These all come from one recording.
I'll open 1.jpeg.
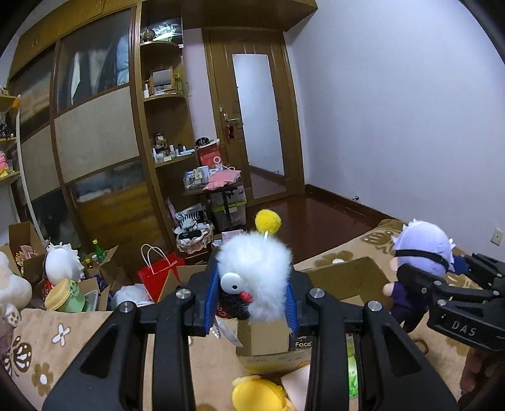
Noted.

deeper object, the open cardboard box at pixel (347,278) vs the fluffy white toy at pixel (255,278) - The open cardboard box.
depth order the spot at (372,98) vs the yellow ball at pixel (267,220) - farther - The spot at (372,98).
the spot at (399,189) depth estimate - 111.5 cm.
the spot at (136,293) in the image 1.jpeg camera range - 75.7 cm.
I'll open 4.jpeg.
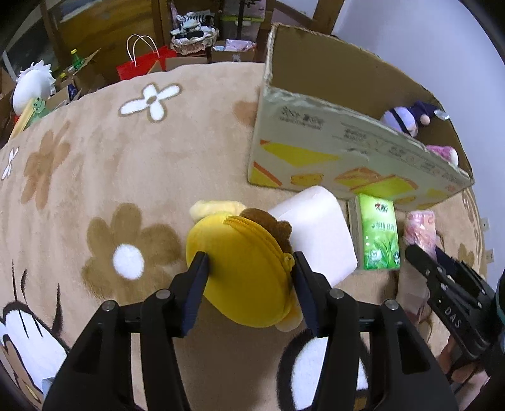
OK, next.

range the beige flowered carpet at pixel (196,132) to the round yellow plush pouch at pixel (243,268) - 16.4 cm.
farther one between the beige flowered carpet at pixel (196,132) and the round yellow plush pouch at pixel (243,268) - The beige flowered carpet.
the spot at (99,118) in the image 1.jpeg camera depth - 85.9 cm.
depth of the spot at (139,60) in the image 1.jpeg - 81.2 cm.
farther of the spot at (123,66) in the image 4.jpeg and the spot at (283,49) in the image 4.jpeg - The spot at (123,66) in the image 4.jpeg.
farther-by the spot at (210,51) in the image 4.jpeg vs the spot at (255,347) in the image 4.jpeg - 66.1 cm.
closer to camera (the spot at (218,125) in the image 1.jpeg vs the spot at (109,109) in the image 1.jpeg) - The spot at (109,109) in the image 1.jpeg.
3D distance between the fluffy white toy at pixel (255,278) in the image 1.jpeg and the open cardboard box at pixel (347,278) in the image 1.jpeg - 30.7 cm.
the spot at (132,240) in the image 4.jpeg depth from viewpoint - 15.8 cm.
